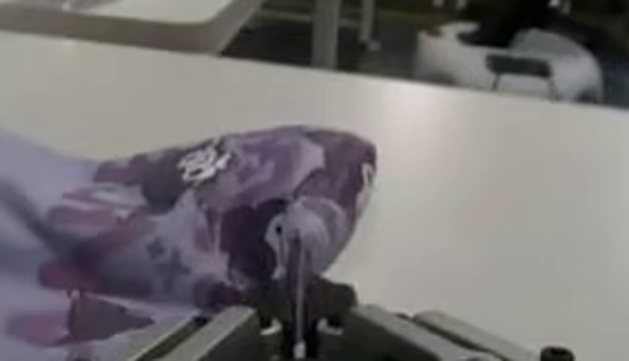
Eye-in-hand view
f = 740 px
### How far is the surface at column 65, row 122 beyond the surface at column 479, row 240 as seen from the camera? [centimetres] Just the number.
7.5

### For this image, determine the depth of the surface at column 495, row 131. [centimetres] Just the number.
41.8

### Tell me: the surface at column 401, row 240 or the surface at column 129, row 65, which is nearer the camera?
surface at column 401, row 240

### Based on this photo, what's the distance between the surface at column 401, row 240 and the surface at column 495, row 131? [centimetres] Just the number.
13.2

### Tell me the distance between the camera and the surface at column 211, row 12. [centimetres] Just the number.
58.7

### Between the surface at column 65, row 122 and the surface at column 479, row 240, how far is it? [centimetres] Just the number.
22.6

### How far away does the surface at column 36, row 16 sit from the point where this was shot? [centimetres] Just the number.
57.0

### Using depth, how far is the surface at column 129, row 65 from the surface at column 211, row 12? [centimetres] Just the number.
13.6

